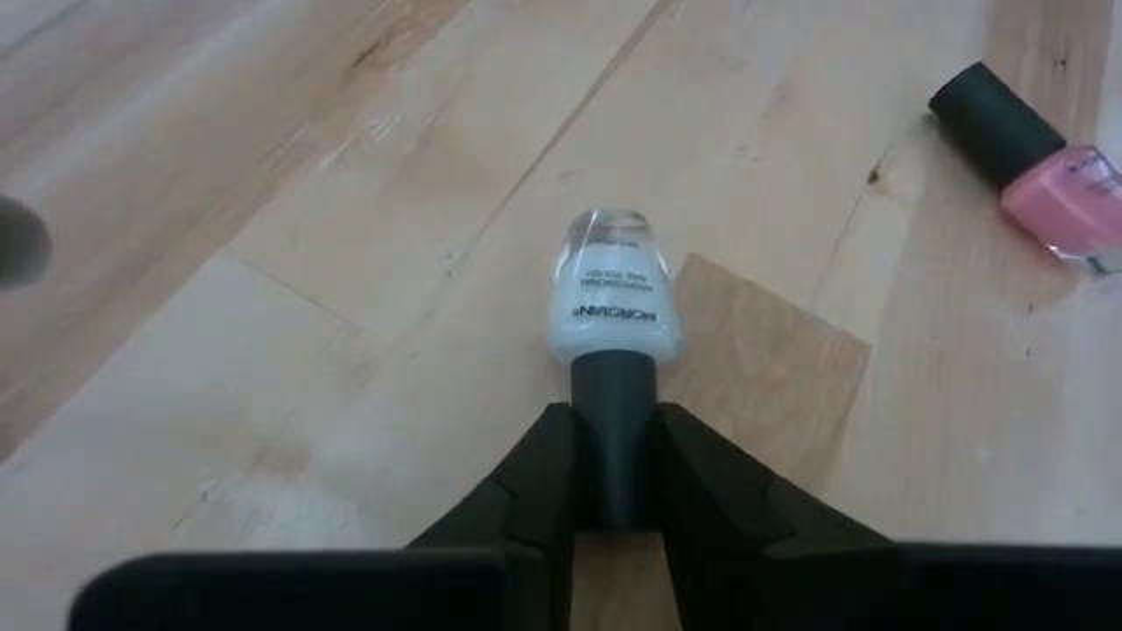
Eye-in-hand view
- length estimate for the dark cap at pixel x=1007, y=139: 2.5 centimeters.
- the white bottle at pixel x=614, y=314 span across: 2.1 centimeters.
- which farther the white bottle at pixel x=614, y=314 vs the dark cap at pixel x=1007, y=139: The dark cap.
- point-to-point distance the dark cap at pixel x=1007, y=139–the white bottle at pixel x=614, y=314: 9.7 centimeters.
